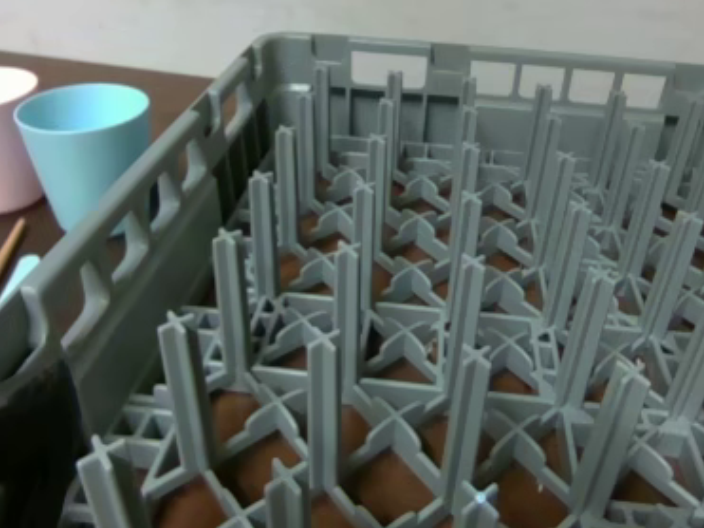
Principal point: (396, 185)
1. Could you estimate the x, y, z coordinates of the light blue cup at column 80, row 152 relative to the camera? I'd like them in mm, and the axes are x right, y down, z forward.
[-184, -19, 357]
